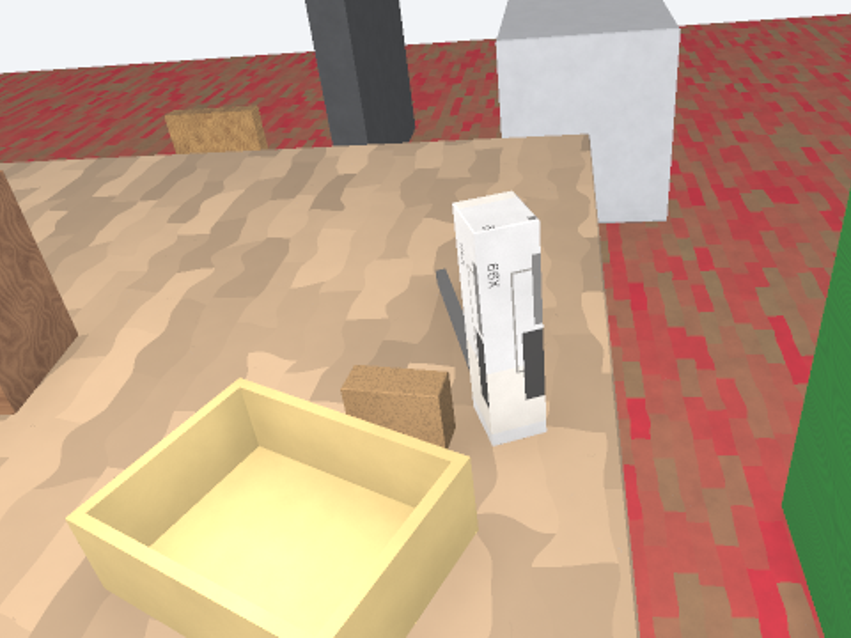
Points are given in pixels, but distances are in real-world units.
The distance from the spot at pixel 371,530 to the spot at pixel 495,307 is 156 millimetres.
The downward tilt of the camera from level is 33°.
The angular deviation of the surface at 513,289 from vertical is 0°.
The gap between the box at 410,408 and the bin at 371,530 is 28 millimetres.
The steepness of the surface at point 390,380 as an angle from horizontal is 0°.
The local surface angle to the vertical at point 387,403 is 0°.
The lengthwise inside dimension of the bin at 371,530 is 166 millimetres.
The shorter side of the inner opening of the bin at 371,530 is 121 millimetres.
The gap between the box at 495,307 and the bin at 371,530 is 68 millimetres.
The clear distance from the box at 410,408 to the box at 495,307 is 19 millimetres.
